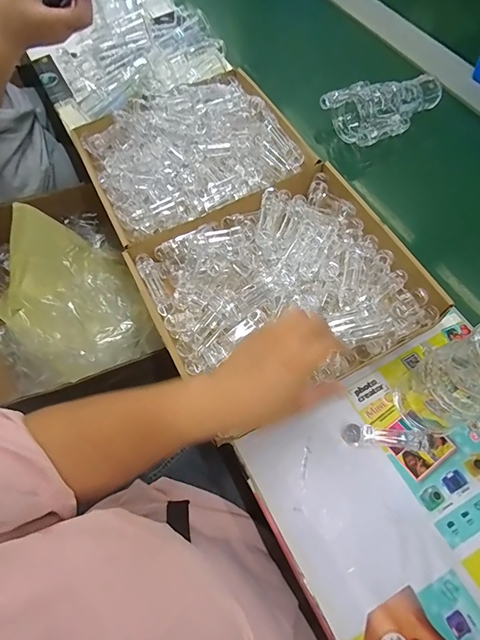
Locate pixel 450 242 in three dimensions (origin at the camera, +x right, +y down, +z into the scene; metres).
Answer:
(0.506, -0.187, 0.931)

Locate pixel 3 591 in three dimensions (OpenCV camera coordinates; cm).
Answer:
(-12.0, 13.8, 19.7)

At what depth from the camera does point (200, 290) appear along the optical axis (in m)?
0.487

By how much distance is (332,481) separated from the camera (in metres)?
0.421

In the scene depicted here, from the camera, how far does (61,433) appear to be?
1.087 ft

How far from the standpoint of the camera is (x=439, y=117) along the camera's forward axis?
82.3 cm

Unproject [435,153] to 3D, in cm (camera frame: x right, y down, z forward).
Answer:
(44.0, -37.5, 87.4)

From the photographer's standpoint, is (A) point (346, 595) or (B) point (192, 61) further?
(B) point (192, 61)

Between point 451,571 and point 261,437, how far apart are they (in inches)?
8.77

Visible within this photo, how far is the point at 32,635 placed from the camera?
0.623 ft

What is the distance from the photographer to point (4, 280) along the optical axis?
2.622 feet

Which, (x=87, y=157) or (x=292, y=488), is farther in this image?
(x=87, y=157)

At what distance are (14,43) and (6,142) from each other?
0.294 metres

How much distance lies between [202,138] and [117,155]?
5.16 inches

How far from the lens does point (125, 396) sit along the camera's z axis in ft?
1.161

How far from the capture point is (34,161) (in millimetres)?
840

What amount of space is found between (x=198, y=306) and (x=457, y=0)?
131.5 cm

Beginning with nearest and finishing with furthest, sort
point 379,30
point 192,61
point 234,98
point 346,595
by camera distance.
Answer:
point 346,595, point 234,98, point 192,61, point 379,30

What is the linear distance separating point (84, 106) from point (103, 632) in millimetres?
725

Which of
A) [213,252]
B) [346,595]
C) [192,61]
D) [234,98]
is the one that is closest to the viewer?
[346,595]

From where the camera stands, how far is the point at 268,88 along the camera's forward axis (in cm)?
164.0

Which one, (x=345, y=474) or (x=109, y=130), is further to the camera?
(x=109, y=130)

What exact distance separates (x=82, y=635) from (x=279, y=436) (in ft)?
0.898
